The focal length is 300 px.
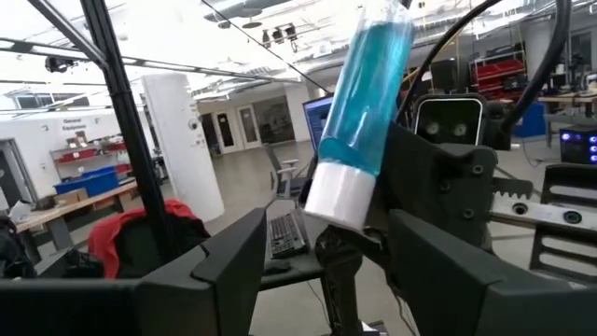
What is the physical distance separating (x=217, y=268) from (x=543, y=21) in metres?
6.82

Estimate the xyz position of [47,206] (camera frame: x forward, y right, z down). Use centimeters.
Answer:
(313.1, -262.6, 39.4)

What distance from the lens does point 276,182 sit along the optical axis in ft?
12.55

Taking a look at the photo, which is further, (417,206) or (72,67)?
(72,67)

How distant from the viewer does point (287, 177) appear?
3.80 m

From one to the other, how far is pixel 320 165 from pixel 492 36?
21.491 ft

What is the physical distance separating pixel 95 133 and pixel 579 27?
7973mm

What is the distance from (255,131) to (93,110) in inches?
111.67

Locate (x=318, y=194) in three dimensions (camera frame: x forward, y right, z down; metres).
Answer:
(0.109, 0.007, 0.009)

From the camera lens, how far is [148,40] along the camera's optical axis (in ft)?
12.50

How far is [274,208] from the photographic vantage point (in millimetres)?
4397

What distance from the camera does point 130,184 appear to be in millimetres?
3597

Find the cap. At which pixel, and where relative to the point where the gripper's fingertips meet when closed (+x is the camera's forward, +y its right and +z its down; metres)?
(340, 190), offset (-0.004, 0.004, -0.011)

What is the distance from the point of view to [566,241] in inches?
5.99

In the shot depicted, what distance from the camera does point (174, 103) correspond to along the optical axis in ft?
14.31

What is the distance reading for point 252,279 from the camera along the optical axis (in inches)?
3.39

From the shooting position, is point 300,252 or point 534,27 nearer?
point 300,252

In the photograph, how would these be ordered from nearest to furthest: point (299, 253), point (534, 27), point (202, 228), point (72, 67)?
point (299, 253) → point (202, 228) → point (72, 67) → point (534, 27)
